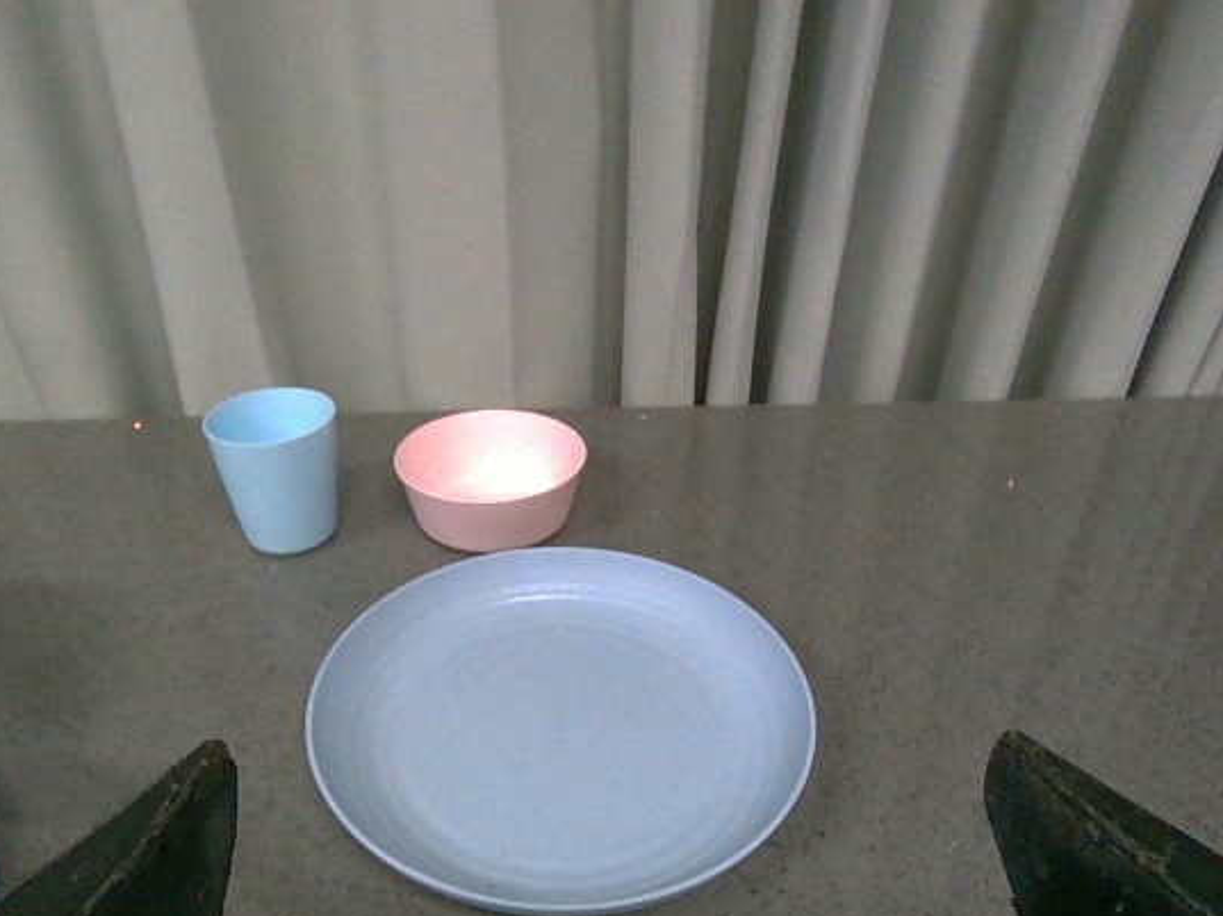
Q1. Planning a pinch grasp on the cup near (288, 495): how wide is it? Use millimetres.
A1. Around 64 mm across.

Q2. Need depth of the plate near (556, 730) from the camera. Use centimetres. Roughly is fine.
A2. It's 41 cm away.

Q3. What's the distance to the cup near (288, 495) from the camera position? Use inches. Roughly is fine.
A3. The depth is 20 in.

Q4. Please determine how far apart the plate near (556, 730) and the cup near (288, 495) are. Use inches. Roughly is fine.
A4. My estimate is 9 in.

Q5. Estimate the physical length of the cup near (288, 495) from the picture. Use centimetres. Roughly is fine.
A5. I'd say 10 cm.

